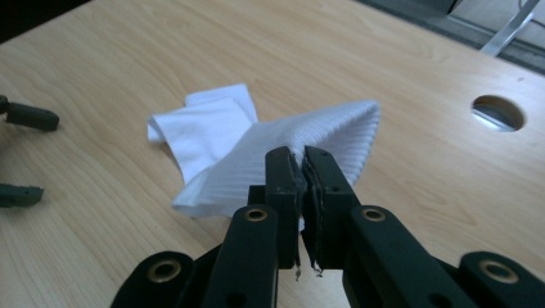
Check if the surface at [450, 286] is closer to camera than the surface at [121, 158]. True or false? Answer: True.
Check if the surface at [142, 152] is closer to camera than the surface at [81, 91]. True or false? Answer: True.
Check if the surface at [260, 25] is closer to camera than the surface at [432, 172]. True or false? Answer: False.
Tell me how far into the scene the surface at [365, 190] sits, measured from the camera. Answer: 250 mm.
